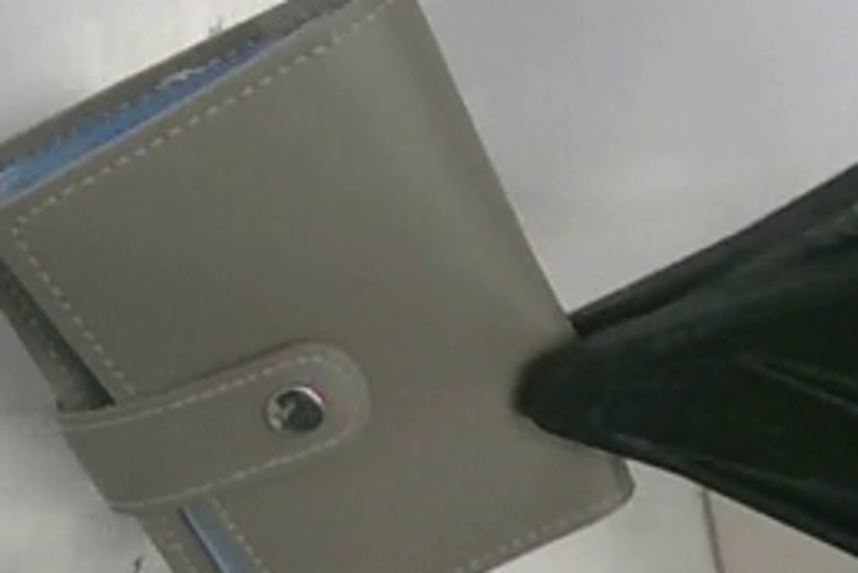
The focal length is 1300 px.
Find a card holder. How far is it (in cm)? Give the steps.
Pixel: (256, 260)
Edge pixels: (71, 440), (519, 223)
Apparent size = √((519 − 71)² + (440 − 223)²) = 498 px
Physical size ≈ 8.2 cm
Depth = focal length × physical size ÷ apparent size = 1300 × 8.2 ÷ 498 = 21.4 cm
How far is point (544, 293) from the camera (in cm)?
22.1
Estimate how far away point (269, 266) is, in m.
0.204
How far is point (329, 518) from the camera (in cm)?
23.1
